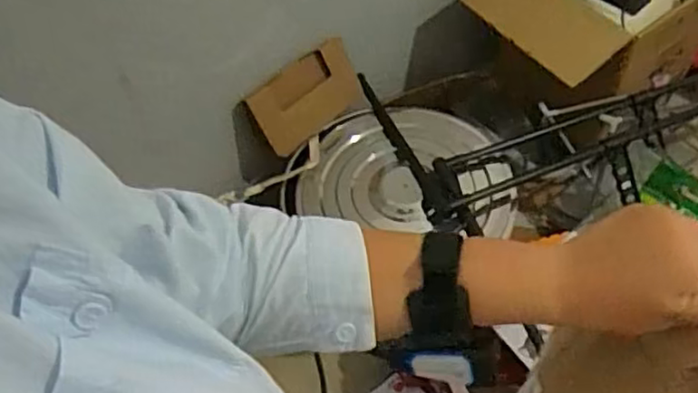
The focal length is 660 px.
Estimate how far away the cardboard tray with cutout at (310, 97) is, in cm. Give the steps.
Opposite edges: (259, 128), (349, 59)
Actual size ~ 22.2 cm
Size in the image = sqrt((349 - 259)**2 + (128 - 59)**2) = 113 px
Distance from the camera = focal length * actual size / size in the image = 660 * 22.2 / 113 = 129.7 cm
